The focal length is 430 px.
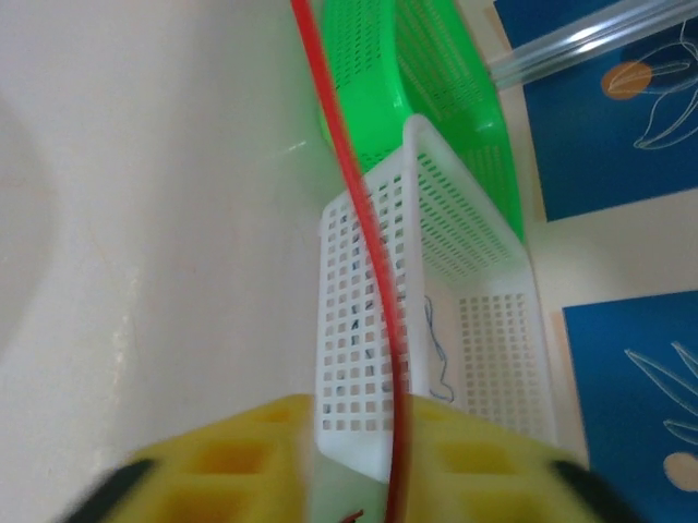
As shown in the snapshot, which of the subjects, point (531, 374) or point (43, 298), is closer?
point (43, 298)

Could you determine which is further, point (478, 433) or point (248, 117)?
point (248, 117)

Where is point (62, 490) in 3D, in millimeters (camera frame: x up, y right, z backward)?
(-92, -114, -170)

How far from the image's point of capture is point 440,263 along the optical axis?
0.49 metres

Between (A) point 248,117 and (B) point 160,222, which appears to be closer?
(B) point 160,222

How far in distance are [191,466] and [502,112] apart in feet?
2.21

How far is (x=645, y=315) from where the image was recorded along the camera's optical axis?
50.2 centimetres

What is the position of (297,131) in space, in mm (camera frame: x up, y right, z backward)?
(109, -41, -357)

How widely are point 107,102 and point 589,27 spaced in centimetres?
67.7

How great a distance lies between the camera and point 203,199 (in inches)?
10.22

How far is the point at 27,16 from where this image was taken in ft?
0.64

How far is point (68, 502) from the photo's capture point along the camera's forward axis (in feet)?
0.56

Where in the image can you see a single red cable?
[349, 185]

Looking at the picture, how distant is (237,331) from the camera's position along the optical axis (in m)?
0.26

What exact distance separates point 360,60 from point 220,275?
21.0 cm

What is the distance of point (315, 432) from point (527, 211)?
18.88 inches

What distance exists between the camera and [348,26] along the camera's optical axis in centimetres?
37.2

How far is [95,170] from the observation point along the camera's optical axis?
0.21 meters
